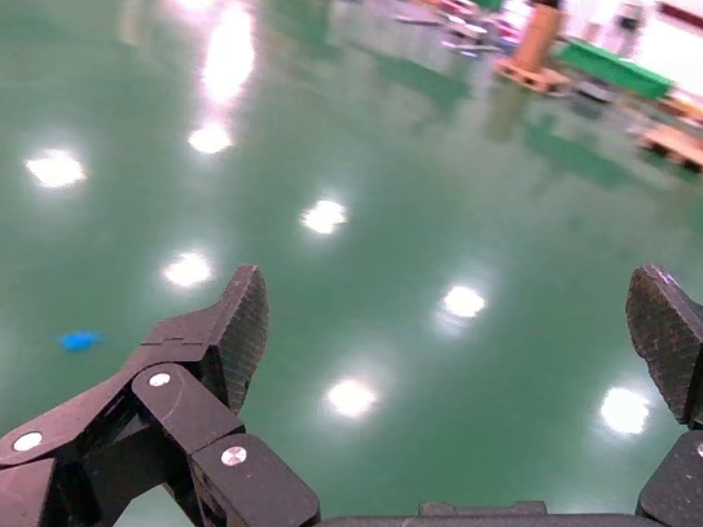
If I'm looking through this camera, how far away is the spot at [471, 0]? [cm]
339.2 cm.
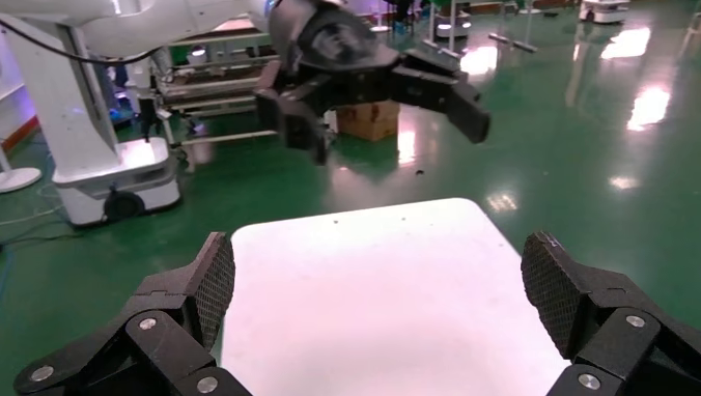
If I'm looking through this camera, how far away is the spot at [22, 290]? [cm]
178.8 cm.
